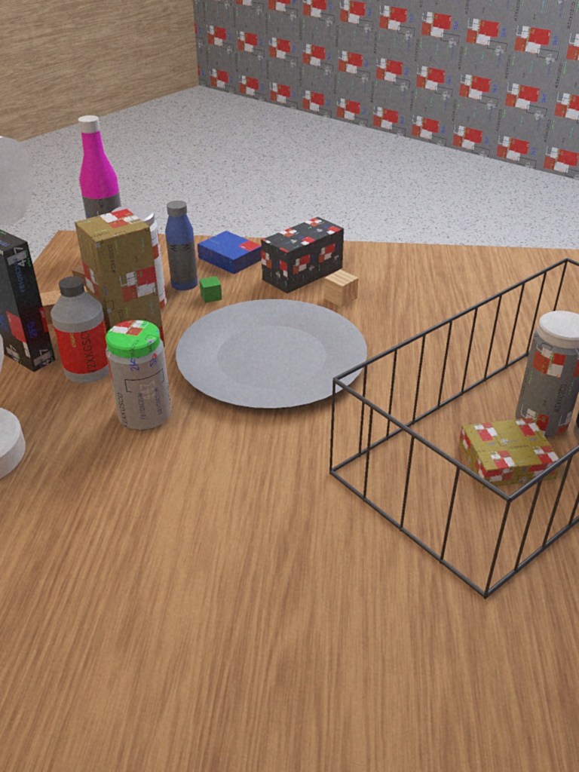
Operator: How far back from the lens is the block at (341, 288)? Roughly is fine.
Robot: ~1119 mm
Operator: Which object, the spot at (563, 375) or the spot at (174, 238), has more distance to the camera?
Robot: The spot at (174, 238)
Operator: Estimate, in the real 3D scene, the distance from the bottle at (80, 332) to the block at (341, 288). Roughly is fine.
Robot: ~394 mm
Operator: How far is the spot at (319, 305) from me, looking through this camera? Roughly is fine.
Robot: ~1141 mm
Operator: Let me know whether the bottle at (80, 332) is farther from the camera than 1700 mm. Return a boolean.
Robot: False
